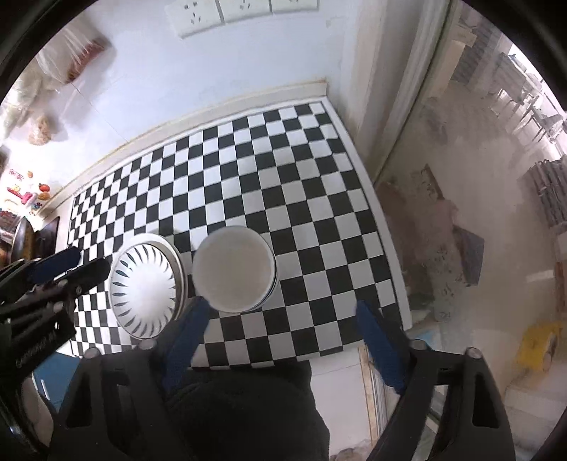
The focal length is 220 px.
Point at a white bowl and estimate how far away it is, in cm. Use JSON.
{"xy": [235, 269], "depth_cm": 25.7}
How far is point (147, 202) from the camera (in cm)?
40.6
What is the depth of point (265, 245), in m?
0.254
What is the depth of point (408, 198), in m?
0.398
